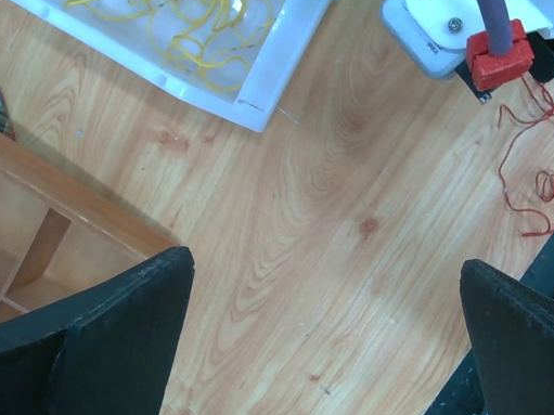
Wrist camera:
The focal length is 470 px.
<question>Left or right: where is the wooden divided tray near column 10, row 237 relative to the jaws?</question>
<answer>Left</answer>
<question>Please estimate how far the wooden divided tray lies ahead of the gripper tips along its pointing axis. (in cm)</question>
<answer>14 centimeters</answer>
